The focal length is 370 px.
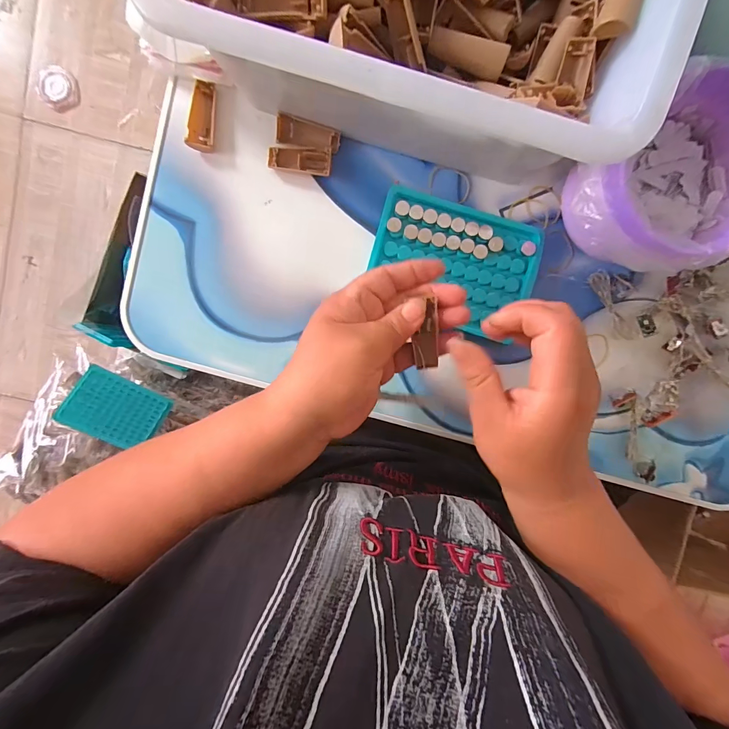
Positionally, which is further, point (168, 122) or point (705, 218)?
point (168, 122)

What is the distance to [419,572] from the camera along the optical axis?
0.193 m

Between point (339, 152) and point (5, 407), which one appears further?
point (5, 407)

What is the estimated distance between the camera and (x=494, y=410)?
21.1cm

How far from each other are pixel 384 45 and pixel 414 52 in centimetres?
1.9

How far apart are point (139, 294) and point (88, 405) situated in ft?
1.133

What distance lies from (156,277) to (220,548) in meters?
0.226

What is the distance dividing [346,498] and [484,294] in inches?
7.66

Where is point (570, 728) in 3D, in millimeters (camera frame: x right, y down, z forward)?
(85, 150, 150)

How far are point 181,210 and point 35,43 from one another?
2.929ft

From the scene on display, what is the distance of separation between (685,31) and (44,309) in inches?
43.13

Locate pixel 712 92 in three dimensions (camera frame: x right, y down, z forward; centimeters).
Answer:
(21.9, -17.1, 22.9)

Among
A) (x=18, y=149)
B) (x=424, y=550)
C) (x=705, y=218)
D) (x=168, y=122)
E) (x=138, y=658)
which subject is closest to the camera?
(x=138, y=658)

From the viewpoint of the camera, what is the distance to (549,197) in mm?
303

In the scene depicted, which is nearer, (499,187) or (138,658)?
(138,658)

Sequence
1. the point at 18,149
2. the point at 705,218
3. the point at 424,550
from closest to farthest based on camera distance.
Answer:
the point at 424,550 → the point at 705,218 → the point at 18,149

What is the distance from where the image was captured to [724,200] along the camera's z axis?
24.7 cm

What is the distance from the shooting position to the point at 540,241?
0.965 ft

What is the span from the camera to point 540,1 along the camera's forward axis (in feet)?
0.787

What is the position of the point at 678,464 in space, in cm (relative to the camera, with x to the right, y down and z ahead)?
(28.4, 9.0, 33.0)

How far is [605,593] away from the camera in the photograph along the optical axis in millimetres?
214

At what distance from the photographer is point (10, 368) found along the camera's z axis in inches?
32.54

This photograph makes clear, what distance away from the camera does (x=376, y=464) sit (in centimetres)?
28.9
